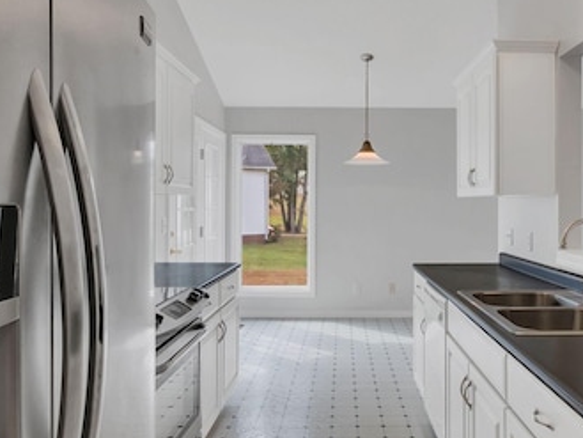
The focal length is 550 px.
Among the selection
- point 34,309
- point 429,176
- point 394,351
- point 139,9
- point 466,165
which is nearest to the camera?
point 34,309

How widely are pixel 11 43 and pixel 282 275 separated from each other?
5.77 m

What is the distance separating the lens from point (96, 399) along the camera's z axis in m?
0.91

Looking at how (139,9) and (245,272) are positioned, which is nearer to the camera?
(139,9)

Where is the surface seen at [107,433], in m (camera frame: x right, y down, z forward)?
(-0.33, 0.40, 1.08)

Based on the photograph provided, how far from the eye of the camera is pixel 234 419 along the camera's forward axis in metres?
3.40

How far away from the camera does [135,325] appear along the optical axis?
1237 millimetres

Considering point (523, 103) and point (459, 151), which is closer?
point (523, 103)

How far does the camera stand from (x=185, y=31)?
193 inches

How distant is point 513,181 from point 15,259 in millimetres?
2395

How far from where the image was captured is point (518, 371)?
1461mm

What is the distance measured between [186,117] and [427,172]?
3.74 m

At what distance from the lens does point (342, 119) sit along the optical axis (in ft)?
20.5

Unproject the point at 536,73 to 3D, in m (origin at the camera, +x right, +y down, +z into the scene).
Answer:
(1.23, -0.73, 2.64)

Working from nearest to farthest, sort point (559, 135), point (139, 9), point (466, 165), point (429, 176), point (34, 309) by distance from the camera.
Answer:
point (34, 309), point (139, 9), point (559, 135), point (466, 165), point (429, 176)

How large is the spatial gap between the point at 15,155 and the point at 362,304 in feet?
18.7

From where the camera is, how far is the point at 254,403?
144 inches

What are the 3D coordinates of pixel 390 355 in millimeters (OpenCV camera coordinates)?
(863, 1168, 4678)

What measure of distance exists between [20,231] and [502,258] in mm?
3236

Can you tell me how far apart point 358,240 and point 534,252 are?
3.35 meters

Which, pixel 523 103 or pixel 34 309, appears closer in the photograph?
pixel 34 309

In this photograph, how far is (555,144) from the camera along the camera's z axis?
8.66 feet

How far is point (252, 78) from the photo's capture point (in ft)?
18.9
